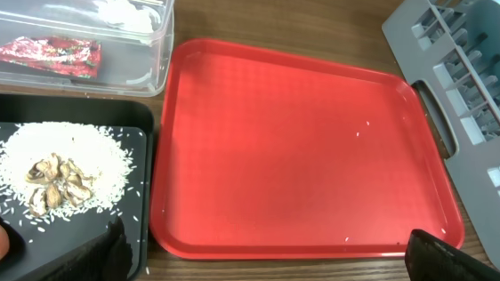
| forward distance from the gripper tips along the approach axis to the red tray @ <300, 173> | 24.6 cm |
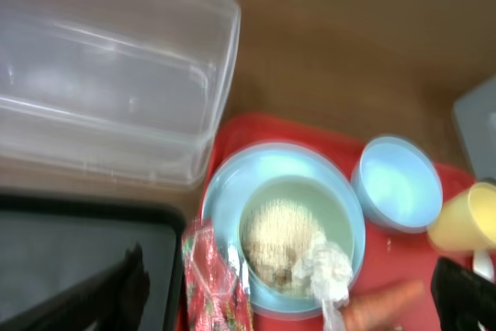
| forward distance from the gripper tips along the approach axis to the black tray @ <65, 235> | 13.8 cm |
